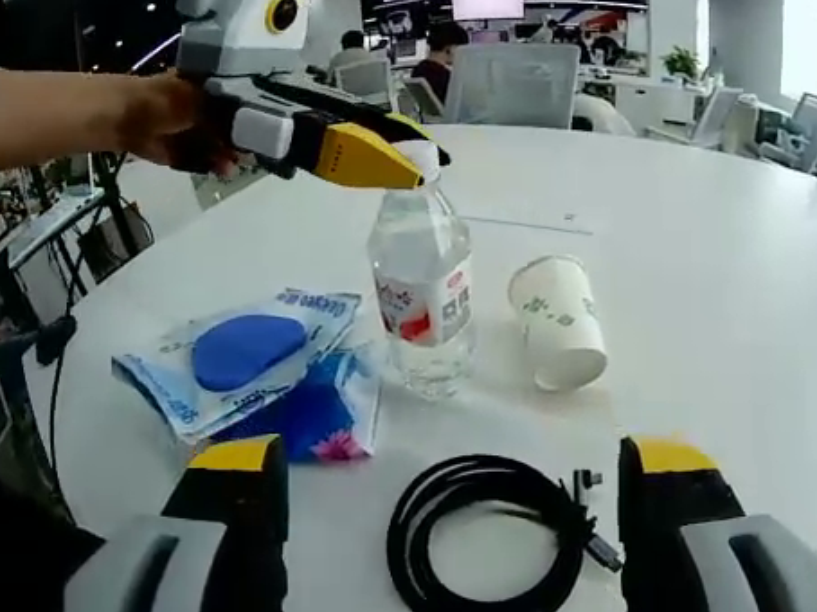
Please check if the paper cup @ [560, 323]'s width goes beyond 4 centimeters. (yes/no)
yes

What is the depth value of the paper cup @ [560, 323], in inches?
approx. 9.7 inches

